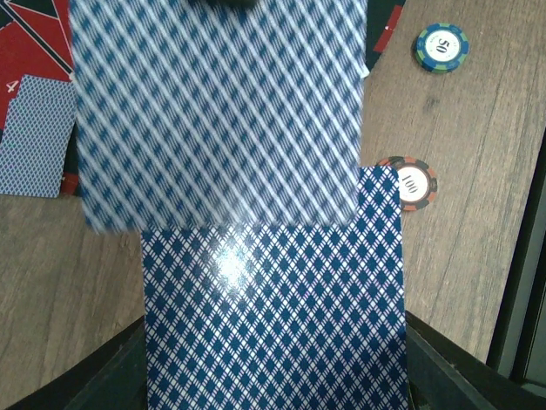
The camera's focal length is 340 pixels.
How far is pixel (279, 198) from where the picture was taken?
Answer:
That's 3.0 in.
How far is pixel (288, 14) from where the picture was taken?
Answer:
That's 2.8 in.
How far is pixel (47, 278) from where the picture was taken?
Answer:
That's 11.1 in.
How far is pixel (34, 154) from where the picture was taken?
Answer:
That's 11.6 in.
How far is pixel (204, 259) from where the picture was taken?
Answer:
That's 3.1 in.
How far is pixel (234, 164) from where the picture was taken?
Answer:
That's 2.9 in.
